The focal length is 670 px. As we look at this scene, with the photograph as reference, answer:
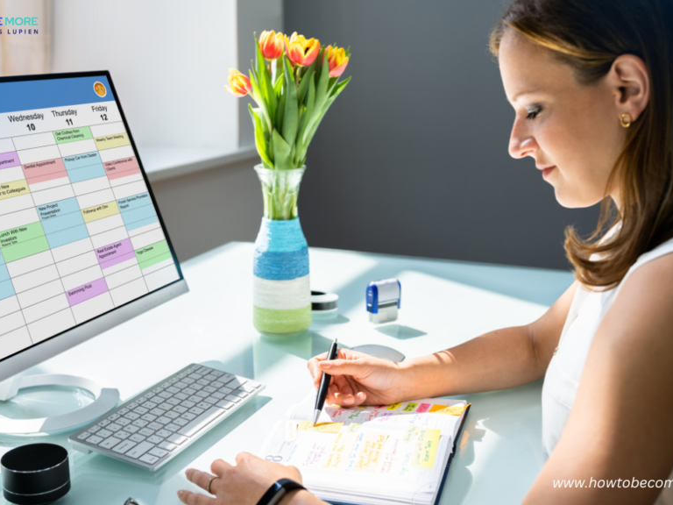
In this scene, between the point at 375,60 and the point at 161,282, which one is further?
the point at 375,60

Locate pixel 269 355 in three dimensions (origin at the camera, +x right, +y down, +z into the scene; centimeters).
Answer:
(-12, 18, 116)

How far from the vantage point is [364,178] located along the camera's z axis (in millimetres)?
3065

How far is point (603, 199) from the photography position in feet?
2.90

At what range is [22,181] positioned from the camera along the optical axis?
91cm

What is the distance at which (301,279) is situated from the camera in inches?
47.9

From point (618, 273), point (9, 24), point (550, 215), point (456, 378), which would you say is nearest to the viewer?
point (618, 273)

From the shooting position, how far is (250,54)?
2.50 metres

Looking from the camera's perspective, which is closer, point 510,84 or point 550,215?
point 510,84

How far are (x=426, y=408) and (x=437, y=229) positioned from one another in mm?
2080

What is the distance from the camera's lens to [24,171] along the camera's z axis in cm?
92

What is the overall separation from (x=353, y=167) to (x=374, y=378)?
85.1 inches

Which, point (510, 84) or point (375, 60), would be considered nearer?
point (510, 84)

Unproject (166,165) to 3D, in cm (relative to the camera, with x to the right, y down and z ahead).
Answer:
(-55, -28, 215)

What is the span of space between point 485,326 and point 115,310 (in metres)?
0.68

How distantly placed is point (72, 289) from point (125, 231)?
0.14 metres

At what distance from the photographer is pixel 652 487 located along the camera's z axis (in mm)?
615

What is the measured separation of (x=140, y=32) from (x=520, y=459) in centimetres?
215

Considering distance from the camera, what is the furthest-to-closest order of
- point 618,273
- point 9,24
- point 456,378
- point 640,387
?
point 9,24, point 456,378, point 618,273, point 640,387

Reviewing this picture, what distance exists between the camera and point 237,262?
5.55 ft

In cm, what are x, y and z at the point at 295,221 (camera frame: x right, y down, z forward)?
(-7, -6, 121)

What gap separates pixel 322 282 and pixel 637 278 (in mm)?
944

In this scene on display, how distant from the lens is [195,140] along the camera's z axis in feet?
8.35
